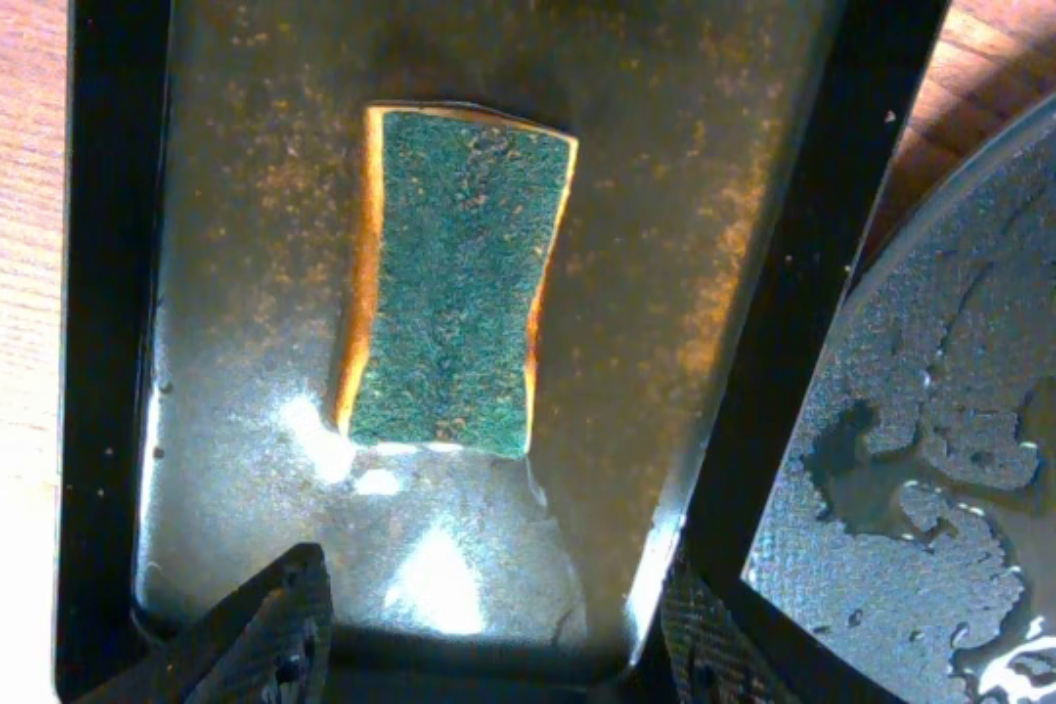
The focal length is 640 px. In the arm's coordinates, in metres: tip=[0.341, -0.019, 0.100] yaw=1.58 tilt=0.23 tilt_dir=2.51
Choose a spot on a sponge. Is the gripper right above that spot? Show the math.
Sponge: at (468, 167)
Spot straight below the gripper: (453, 399)
Offset right in the picture ≈ 0.004 m
Offset up in the picture ≈ 0.060 m
Picture right, in the arm's axes = (cos(yaw), sin(yaw)) = (cos(1.58), sin(1.58)) = (-0.009, 1.000)
Picture up, in the arm's axes = (-sin(yaw), cos(yaw)) = (-1.000, -0.009)
Move = offset right × picture right + offset up × picture up = 0.004 × (-0.009, 1.000) + 0.060 × (-1.000, -0.009) = (-0.060, 0.003) m
New position = tip + move = (0.341, -0.019) + (-0.060, 0.003) = (0.281, -0.016) m
Distance to move = √((-0.060)² + 0.003²) = 0.060 m
Lined up (within 0.02 m)? 0.060 ≥ 0.02, so no
